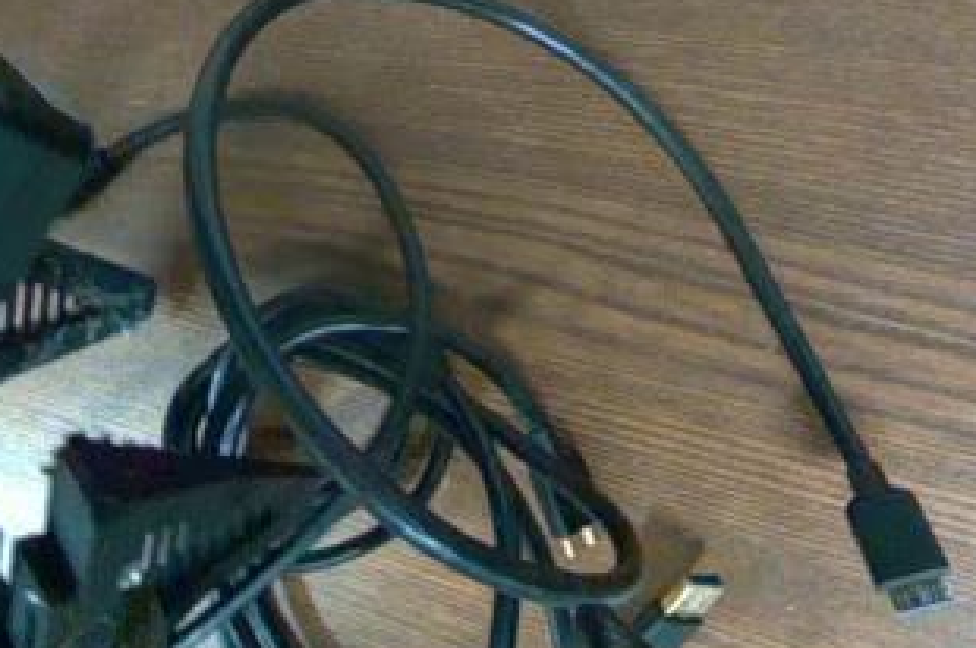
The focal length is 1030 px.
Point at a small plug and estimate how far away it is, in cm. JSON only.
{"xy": [889, 520], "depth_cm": 22.9}
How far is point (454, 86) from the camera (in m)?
0.295
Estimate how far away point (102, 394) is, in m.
0.347
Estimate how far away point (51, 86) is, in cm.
35.5
